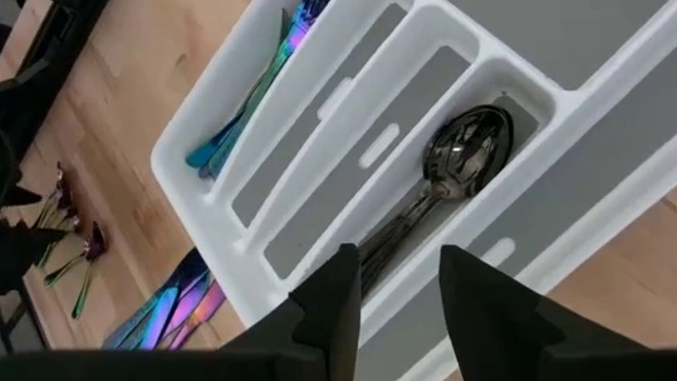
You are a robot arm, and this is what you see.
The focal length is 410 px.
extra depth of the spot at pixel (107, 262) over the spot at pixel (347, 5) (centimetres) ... 18.4
